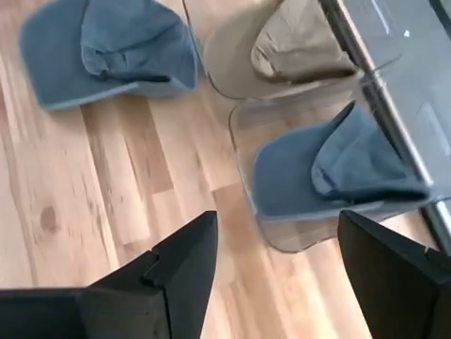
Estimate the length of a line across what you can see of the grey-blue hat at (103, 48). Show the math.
True span ~ 22.5 cm
Edge pixels: (23, 59), (192, 38)
Span in pixels = sqrt((192 - 23)**2 + (59 - 38)**2) = 170 px
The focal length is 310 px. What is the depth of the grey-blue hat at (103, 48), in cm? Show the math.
Distance = focal length * true span / span in pixels = 310 * 22.5 / 170 = 41.0 cm
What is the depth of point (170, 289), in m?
0.061
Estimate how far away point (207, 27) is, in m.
0.476
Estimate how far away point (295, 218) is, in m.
0.326
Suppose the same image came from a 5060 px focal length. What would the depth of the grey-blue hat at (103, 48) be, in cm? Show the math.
Distance = focal length * true span / span in pixels = 5060 * 22.5 / 170 = 669.7 cm
